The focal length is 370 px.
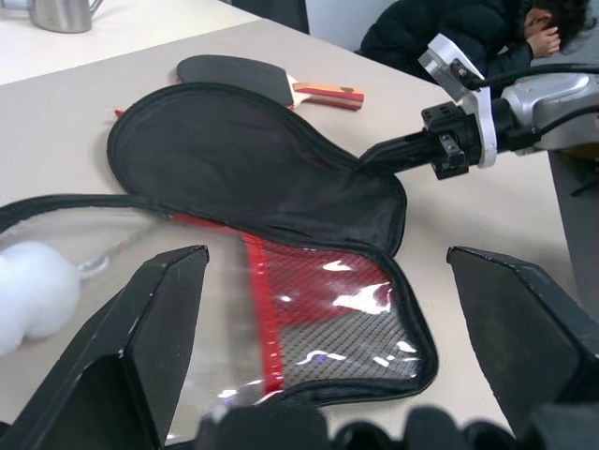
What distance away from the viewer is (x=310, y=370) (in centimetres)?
21.2

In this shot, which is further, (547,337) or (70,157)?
(70,157)

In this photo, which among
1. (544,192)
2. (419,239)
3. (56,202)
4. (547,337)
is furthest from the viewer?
(544,192)

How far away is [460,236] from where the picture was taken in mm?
344

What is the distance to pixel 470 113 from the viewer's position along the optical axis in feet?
0.988

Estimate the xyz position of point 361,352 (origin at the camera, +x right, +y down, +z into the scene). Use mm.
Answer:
(40, 76, 229)

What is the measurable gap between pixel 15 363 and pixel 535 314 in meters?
0.221

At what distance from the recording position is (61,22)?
47.8 centimetres

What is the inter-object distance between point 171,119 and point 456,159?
264mm

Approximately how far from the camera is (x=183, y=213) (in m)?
0.271

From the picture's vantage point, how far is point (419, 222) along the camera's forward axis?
1.133 ft

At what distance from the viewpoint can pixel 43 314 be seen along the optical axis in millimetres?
199

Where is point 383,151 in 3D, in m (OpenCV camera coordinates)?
(0.079, -0.072, 0.344)

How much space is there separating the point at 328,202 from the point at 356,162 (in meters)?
0.065

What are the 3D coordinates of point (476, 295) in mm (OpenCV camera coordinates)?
(44, 16, 90)

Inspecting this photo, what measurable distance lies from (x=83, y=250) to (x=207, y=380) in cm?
11.8

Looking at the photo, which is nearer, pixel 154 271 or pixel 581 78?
pixel 154 271

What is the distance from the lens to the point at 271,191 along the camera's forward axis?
0.319 metres

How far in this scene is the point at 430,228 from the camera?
343mm

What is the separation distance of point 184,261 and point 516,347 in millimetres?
73

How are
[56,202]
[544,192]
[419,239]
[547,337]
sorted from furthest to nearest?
[544,192], [419,239], [56,202], [547,337]

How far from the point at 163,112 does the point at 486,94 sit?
0.291 m

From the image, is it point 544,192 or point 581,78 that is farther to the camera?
point 544,192
